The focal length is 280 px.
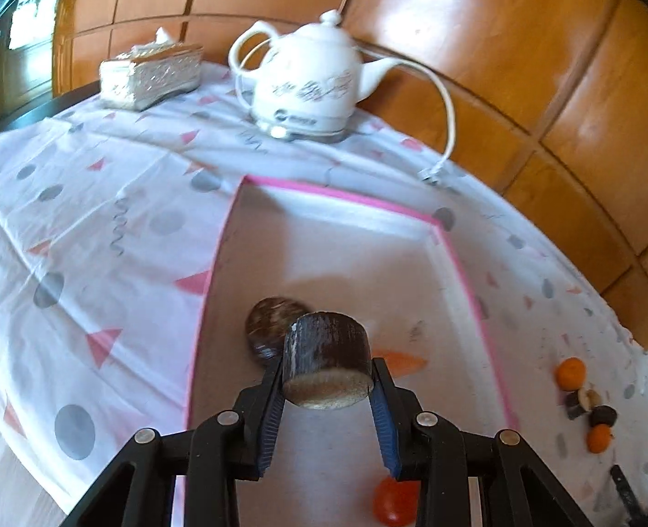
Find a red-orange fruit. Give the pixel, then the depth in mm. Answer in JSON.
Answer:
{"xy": [393, 503], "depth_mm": 92}

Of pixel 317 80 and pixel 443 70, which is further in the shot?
pixel 443 70

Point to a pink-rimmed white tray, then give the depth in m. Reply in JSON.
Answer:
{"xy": [329, 227], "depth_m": 0.239}

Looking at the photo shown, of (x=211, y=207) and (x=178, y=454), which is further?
(x=211, y=207)

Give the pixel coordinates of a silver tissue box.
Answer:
(152, 76)

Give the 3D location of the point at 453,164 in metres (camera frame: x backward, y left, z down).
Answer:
(-0.422, -0.218, -0.173)

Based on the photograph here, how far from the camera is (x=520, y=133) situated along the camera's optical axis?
0.352 m

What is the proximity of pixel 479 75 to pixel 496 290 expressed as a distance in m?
0.343

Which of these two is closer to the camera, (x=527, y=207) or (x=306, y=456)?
(x=306, y=456)

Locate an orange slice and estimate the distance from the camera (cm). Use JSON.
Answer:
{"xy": [405, 362], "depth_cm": 15.4}

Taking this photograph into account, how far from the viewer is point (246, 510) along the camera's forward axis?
3.53 inches

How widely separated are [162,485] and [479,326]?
8.26 inches

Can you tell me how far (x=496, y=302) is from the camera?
0.259 meters

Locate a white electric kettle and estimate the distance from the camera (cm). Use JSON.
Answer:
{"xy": [310, 85], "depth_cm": 30.0}

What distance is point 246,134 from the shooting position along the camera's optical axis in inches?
12.30

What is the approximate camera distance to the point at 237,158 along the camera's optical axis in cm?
27.7

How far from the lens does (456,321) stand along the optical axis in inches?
8.16

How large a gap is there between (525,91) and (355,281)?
0.434m

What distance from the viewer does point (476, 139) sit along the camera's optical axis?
0.394m

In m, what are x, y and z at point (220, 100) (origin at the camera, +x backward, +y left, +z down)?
(-0.393, 0.171, -0.277)

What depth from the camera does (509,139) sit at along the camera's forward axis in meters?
0.367

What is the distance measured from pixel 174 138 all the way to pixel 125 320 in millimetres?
249

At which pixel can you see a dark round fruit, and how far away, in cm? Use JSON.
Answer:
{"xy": [267, 326], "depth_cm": 13.8}
